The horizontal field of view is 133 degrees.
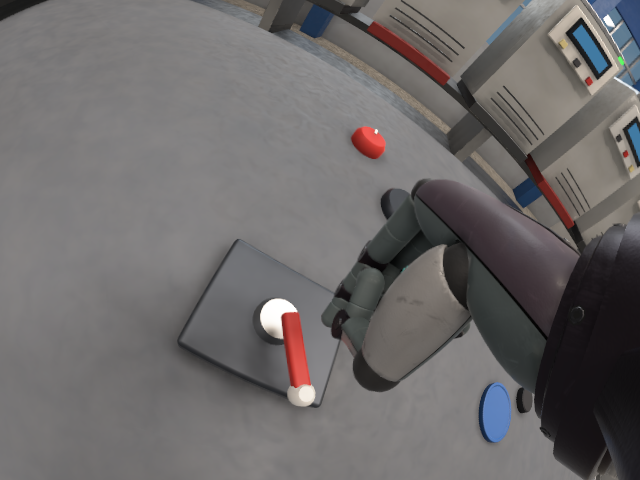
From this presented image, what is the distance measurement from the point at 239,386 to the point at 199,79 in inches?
18.19

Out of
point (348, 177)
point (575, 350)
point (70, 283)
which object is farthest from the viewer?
point (348, 177)

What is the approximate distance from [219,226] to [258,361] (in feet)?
0.484

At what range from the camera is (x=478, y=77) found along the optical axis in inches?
57.06

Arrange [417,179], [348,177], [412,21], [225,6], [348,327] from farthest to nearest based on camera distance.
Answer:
[225,6] → [412,21] → [417,179] → [348,177] → [348,327]

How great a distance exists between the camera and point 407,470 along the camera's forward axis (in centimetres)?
23.3

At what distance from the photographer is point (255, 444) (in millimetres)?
192

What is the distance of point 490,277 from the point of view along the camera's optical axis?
61mm

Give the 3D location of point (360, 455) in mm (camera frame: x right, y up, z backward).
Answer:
(42, -225, -225)

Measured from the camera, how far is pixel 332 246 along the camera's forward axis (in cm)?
34.5

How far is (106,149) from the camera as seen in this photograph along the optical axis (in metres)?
0.252

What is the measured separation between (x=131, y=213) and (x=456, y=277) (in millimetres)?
290

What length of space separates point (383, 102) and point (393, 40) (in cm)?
103.1

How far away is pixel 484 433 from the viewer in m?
0.299

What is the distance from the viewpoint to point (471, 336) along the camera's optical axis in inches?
15.47

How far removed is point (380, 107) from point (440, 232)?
671 mm

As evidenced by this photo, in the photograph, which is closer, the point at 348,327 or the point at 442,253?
the point at 442,253

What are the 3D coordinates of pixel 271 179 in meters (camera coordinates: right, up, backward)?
(-0.063, 0.079, -0.351)

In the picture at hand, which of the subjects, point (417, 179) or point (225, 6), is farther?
point (225, 6)

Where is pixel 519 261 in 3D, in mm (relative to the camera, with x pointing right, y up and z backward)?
(49, -5, -55)

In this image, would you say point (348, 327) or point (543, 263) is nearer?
point (543, 263)

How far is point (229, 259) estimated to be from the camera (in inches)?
9.77

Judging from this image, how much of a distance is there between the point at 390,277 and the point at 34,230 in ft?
1.091
